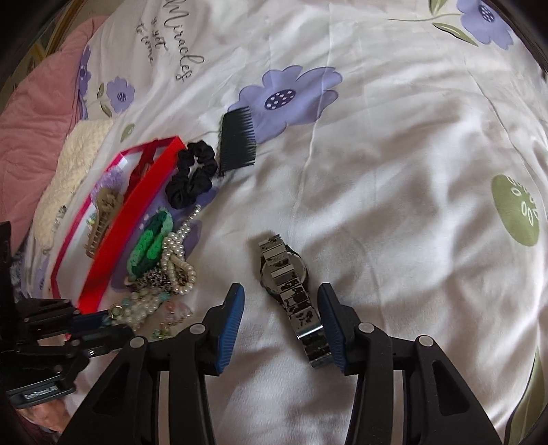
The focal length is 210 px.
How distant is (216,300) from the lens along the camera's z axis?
0.14 meters

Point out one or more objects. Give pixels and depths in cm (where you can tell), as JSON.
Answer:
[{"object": "black comb", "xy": [238, 140], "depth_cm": 23.4}, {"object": "black scrunchie", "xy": [192, 175], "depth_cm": 21.5}, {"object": "pink blanket", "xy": [31, 103]}, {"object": "silver metal watch", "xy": [291, 288], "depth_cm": 12.2}]

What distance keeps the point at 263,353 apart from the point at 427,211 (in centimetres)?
13.5

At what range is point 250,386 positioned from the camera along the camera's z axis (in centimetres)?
9.5

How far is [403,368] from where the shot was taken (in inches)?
2.44

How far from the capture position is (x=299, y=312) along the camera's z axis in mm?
115

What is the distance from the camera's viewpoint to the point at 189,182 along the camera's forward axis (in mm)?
203

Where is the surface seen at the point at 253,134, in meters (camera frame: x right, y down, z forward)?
(-0.031, -0.124, 0.239)

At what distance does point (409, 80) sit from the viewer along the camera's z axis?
0.17 m

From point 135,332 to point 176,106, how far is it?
1.220 feet

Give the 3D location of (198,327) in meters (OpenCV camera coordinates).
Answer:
(-0.033, 0.039, 0.077)

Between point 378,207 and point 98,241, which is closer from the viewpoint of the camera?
point 378,207

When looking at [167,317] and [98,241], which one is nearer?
[167,317]

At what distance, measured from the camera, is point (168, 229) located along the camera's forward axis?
0.19 m

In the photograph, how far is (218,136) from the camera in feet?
0.84

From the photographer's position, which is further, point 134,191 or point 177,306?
point 134,191

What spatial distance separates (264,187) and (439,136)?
16.9 centimetres

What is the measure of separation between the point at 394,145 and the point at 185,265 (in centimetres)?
20.0
